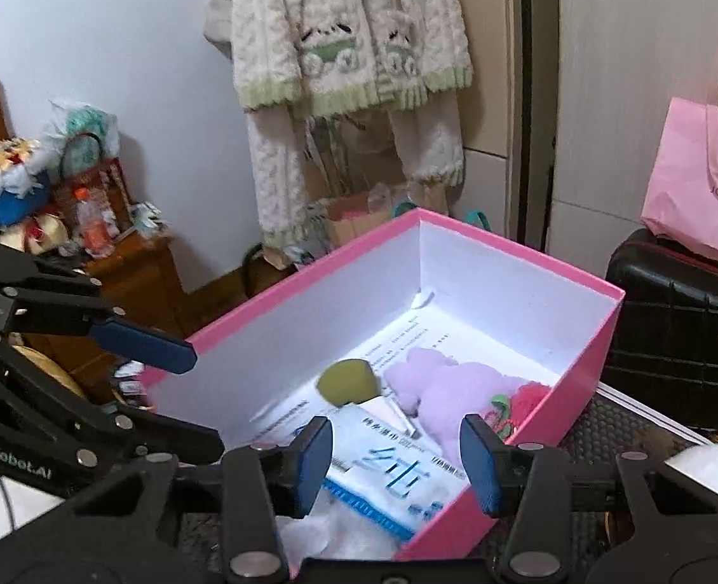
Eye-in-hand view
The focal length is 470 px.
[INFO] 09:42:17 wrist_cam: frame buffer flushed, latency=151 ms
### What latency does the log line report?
151 ms

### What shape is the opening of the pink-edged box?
The box's opening is rectangular.

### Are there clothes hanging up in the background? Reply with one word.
Yes

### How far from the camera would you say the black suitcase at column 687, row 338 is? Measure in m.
Approximately 0.7 m

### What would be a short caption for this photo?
Robot grippers near an open box of items

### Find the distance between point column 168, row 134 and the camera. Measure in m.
Approximately 1.3 m

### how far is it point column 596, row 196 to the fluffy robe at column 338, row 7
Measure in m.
Approximately 0.7 m

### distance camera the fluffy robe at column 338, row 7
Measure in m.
Approximately 0.8 m

